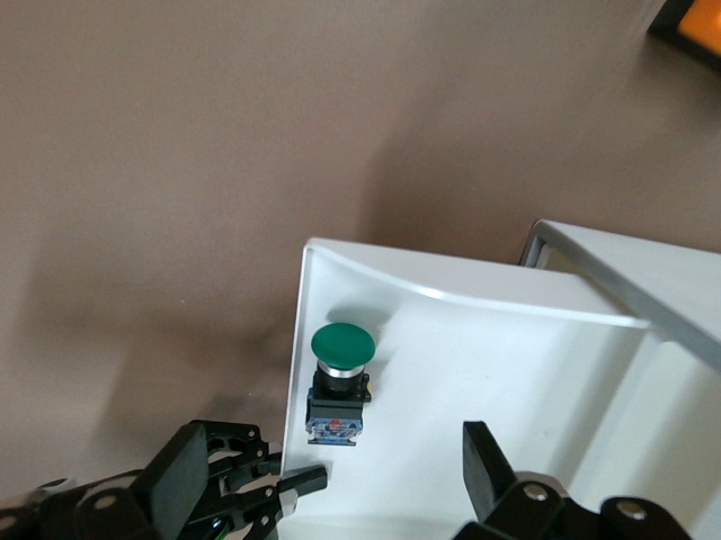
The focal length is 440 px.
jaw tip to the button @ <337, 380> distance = 8.5 centimetres
